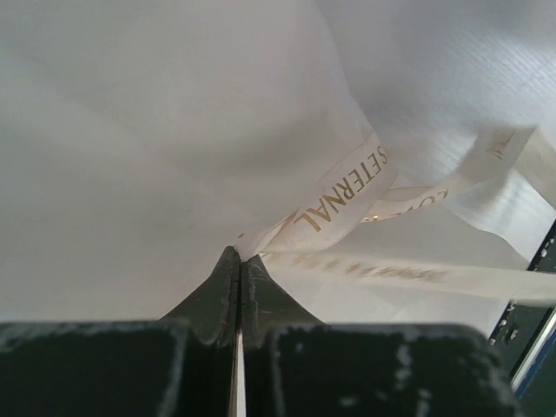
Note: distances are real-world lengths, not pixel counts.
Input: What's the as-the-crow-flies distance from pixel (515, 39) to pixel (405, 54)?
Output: 8.2cm
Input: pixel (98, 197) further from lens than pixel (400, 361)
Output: yes
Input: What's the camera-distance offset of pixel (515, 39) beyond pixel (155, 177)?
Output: 6.0cm
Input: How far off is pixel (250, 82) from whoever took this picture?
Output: 19.7cm
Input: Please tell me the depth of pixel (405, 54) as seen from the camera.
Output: 22.4cm
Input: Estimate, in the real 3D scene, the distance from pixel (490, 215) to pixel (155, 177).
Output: 23.5cm
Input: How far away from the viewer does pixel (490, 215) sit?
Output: 28.1cm
